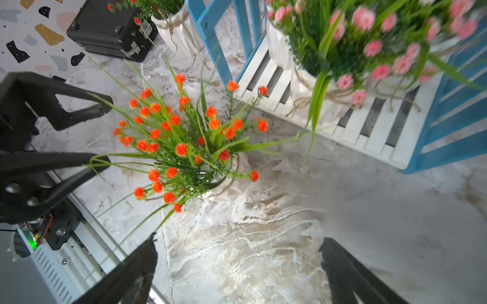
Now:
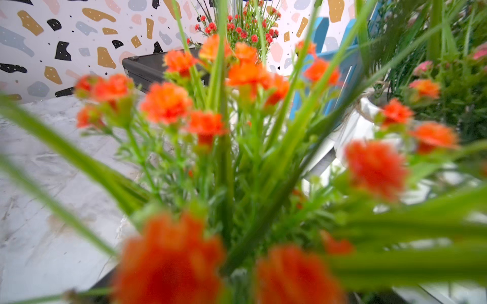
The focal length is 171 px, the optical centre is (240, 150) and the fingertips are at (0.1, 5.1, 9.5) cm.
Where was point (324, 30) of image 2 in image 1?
out of view
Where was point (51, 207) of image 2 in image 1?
[119, 167]
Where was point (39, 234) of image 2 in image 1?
[124, 179]
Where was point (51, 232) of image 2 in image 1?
[128, 176]
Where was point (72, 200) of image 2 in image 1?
[125, 160]
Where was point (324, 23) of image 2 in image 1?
out of view
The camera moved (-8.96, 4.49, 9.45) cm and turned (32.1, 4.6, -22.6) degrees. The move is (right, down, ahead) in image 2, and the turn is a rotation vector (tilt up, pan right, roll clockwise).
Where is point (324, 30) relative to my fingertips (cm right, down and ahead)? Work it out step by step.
In image 1: out of view, so can't triangulate
Depth ≈ 13.4 cm
Right of the camera ≈ 6.7 cm
Down from the camera ≈ -8.8 cm
Offset = (right, down, depth) - fingertips = (6.7, -8.8, 13.4) - (0.1, 5.1, 9.5) = (6.6, -13.9, 3.9) cm
Between the fingers? no
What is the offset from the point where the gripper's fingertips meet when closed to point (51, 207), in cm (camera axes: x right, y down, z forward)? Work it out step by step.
In image 1: (119, 167)
Lens distortion: small
Corrected for the turn = (119, 167) rotated by (-32.1, -4.6, 22.6) degrees = (58, 214)
Disparity in x = 58 - 51 = 7 px, too small to triangulate
Depth ≈ 18.6 cm
Right of the camera ≈ -20.6 cm
Down from the camera ≈ 5.8 cm
Offset = (right, down, depth) - fingertips = (-20.6, 5.8, 18.6) - (0.1, 5.1, 9.5) = (-20.7, 0.7, 9.1) cm
Between the fingers? no
